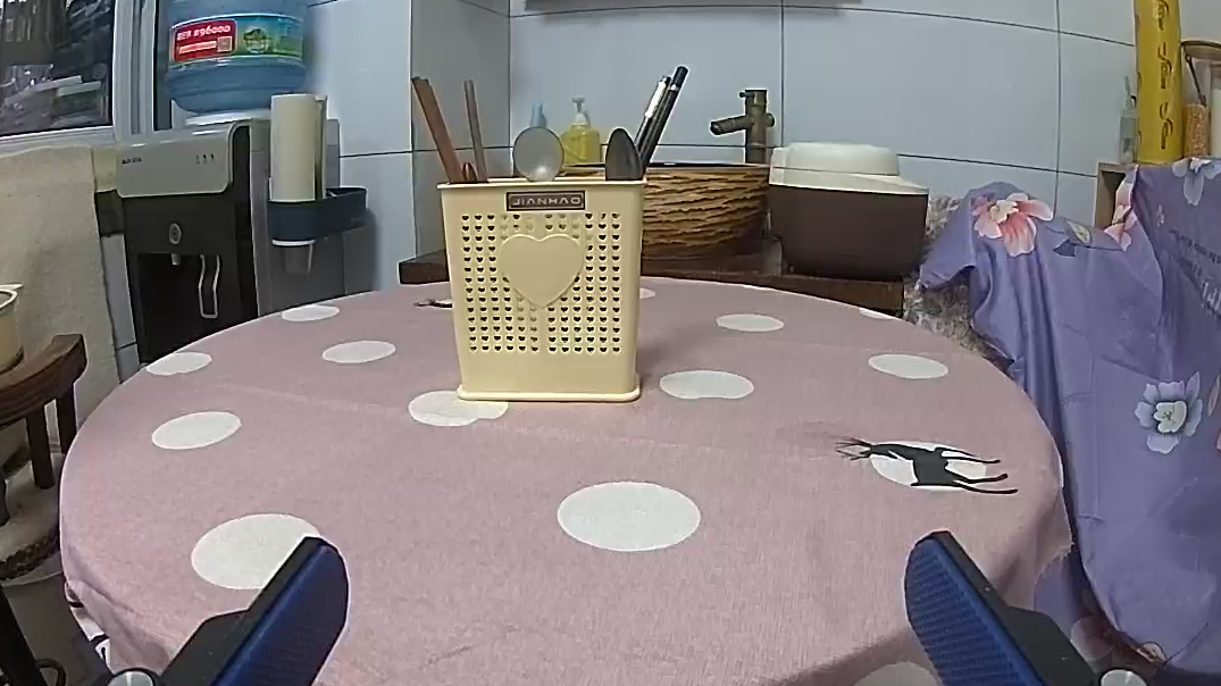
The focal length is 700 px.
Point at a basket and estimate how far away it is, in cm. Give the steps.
Location: (544, 312)
Endpoints: (452, 288), (637, 290)
Span in pixels = sqrt((637 - 452)^2 + (290 - 288)^2) = 185 px
Actual span ≈ 12.9 cm
Depth = focal length * actual span / span in pixels = 700 * 12.9 / 185 = 48.8 cm
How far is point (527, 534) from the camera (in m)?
0.33
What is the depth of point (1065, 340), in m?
0.80
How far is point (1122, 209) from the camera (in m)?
1.00
